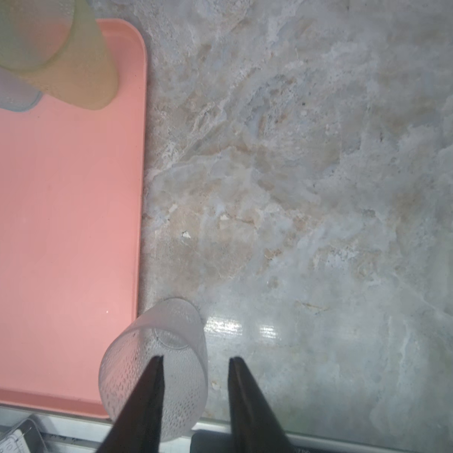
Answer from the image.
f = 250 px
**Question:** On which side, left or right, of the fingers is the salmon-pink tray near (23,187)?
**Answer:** Left

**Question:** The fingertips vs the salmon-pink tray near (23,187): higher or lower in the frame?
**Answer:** Lower

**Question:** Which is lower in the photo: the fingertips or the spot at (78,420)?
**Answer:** The spot at (78,420)

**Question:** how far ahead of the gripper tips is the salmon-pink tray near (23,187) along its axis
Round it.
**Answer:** 0.21 m

